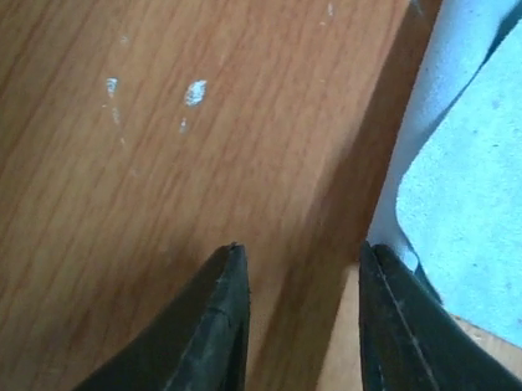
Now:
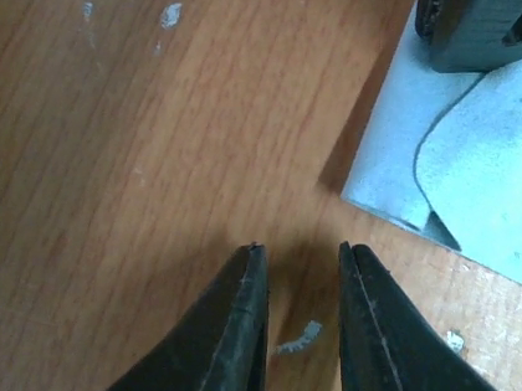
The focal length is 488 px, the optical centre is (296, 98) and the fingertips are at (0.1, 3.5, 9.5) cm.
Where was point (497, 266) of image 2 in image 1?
[501, 331]
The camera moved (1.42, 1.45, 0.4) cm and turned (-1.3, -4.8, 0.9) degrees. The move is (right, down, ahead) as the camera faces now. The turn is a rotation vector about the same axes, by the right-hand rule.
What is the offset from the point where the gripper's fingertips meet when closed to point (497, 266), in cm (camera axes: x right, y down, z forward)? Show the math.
Same point in image 1: (501, 331)
Lens distortion: small
Corrected for the turn = (501, 331) rotated by (1.3, 4.8, -0.9) degrees = (552, 323)
Disparity in y = 323 - 266 = 57 px
Pixels from centre = 323 - 98 = 225 px
Depth = (focal length * move down - pixels from centre * move ahead) / disparity = (488 * 1.45 - 225 * 0.4) / 57 = (707.6 - 90) / 57 = 617.6 / 57 = 10.8 cm
Right of the camera = (x - centre x) * depth / focal length = (497 - 296) * 10.8 / 488 = 4.4 cm
Down from the camera = (y - centre y) * depth / focal length = (266 - 98) * 10.8 / 488 = 3.7 cm
Offset = (right, down, depth) - fingertips = (4.4, 3.7, 10.8) - (0.1, 3.5, 9.5) = (4.3, 0.2, 1.3) cm
Would the fingertips close on that exact spot? maybe
